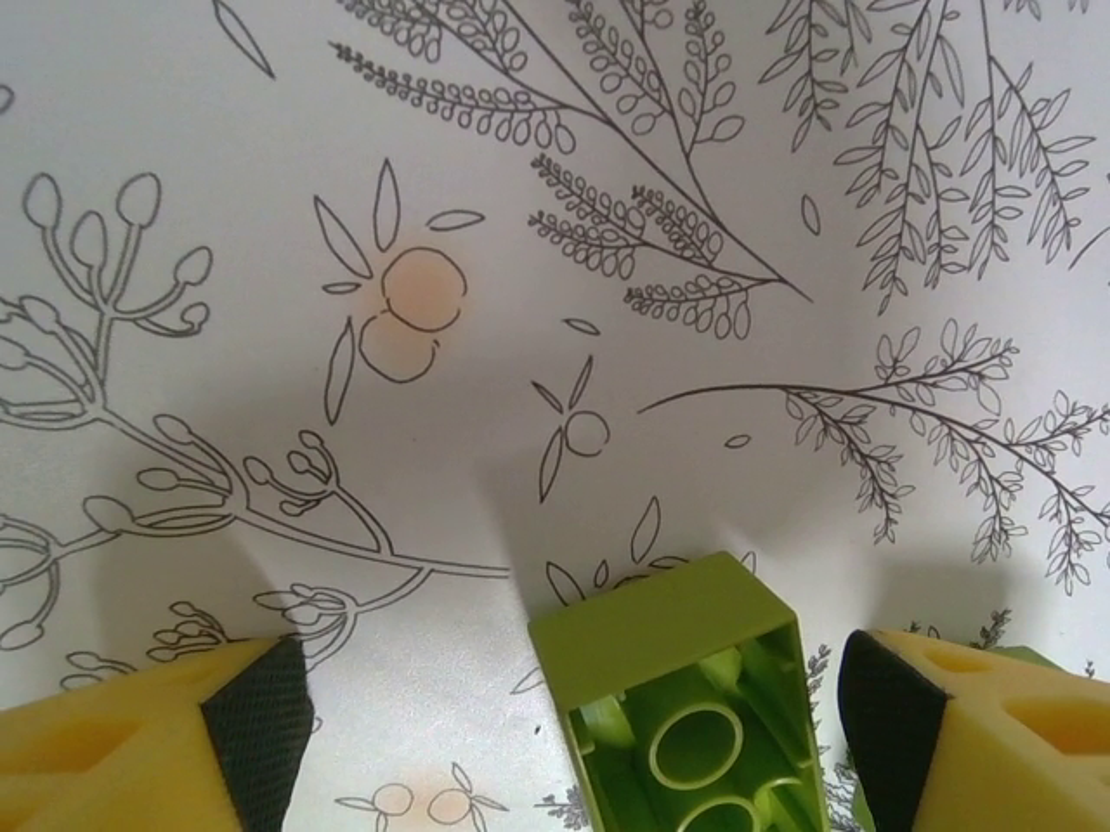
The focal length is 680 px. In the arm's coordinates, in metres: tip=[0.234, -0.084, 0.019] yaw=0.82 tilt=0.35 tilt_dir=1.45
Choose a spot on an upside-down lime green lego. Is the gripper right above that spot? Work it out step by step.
Upside-down lime green lego: at (685, 695)
Spot straight below the gripper: (573, 664)
Gap right in the picture ≈ 0.012 m
Gap up in the picture ≈ 0.000 m
Picture right, in the arm's axes = (cos(yaw), sin(yaw)) = (cos(0.82), sin(0.82)) = (0.682, 0.731)
Picture up, in the arm's axes = (-sin(yaw), cos(yaw)) = (-0.731, 0.682)
Move = gap right * picture right + gap up * picture up = 0.012 * (0.682, 0.731) + 0.000 * (-0.731, 0.682) = (0.008, 0.009) m
Goal = tip + move = (0.234, -0.084) + (0.008, 0.009) = (0.242, -0.075) m
Distance to move = sqrt(0.008^2 + 0.009^2) = 0.012 m
Lined up (within 0.02 m)? 0.012 < 0.02, so yes
